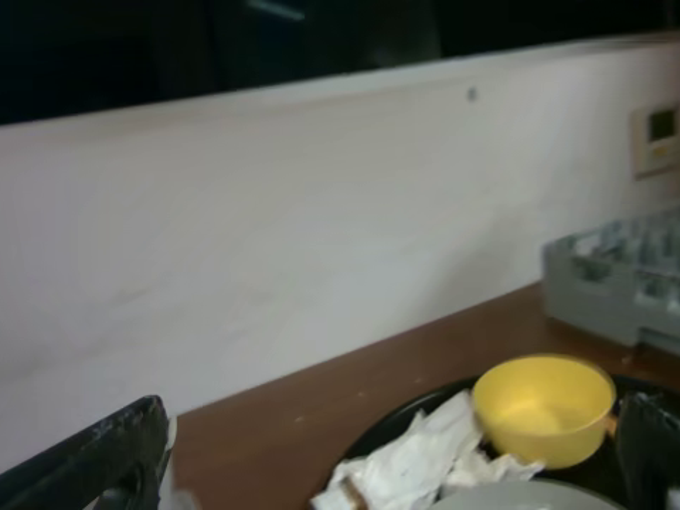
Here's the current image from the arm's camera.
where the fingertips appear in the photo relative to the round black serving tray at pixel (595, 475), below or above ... above
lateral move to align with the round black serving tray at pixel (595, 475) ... right: 16.2 centimetres
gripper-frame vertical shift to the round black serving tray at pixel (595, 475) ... down: 25.0 centimetres
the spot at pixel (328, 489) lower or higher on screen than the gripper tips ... lower
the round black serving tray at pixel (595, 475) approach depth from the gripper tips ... 18.4 centimetres
